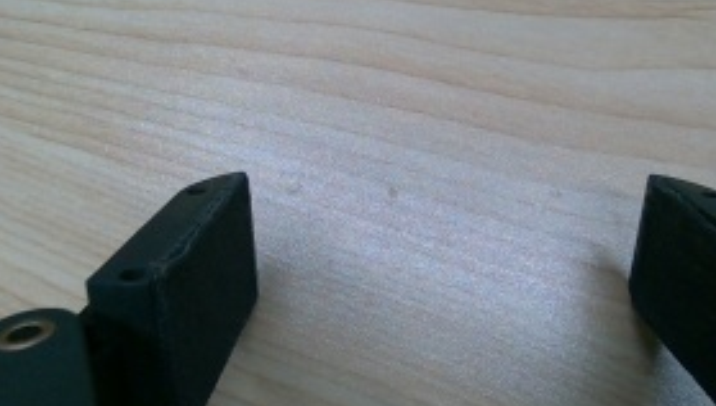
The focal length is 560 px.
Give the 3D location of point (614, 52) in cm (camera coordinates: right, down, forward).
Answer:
(6.0, -3.5, 12.5)

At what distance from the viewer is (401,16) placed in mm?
134

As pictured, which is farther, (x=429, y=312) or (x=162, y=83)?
(x=162, y=83)

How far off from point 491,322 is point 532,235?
0.019 metres

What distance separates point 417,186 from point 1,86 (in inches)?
3.84

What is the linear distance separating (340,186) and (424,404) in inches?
1.76

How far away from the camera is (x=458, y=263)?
4.10 inches

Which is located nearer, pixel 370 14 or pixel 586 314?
pixel 586 314

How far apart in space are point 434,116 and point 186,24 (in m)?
0.065

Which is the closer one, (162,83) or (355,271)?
(355,271)

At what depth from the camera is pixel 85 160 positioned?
12.1 cm

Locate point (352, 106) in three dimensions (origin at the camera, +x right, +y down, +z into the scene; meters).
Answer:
(-0.001, -0.021, 0.122)

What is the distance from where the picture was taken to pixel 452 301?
0.331 feet

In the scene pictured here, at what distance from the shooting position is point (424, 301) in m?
0.101

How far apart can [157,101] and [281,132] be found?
0.097 ft

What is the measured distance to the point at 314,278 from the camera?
0.344ft

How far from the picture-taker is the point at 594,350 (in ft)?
0.312

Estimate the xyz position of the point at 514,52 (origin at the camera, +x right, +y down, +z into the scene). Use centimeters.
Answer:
(3.7, -3.5, 12.7)

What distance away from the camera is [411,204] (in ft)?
0.363

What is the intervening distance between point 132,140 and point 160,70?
19 millimetres

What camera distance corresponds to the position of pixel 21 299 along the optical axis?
10.7cm
